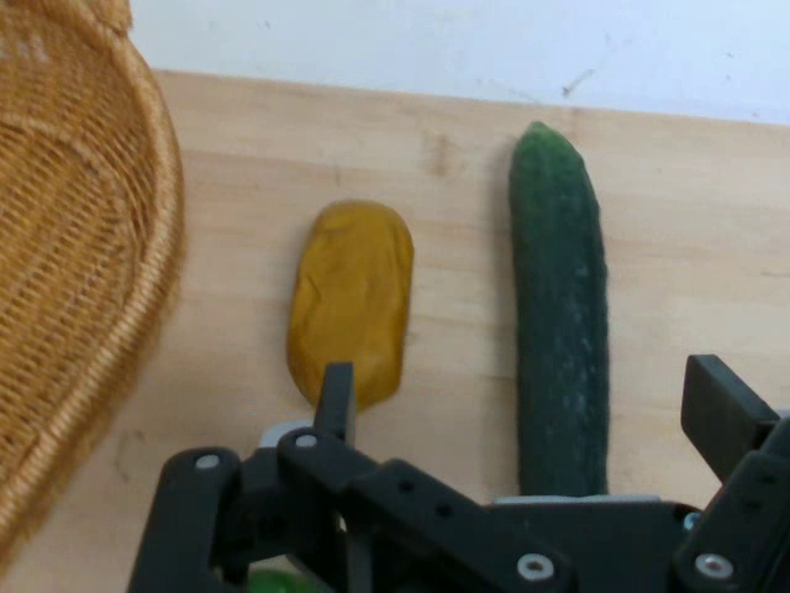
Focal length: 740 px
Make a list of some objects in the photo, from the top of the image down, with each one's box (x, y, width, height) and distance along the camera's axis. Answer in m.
brown wicker basket: [0, 0, 183, 573], 0.357 m
green object: [509, 122, 101, 375], 0.305 m
yellow clay lump: [286, 200, 128, 210], 0.294 m

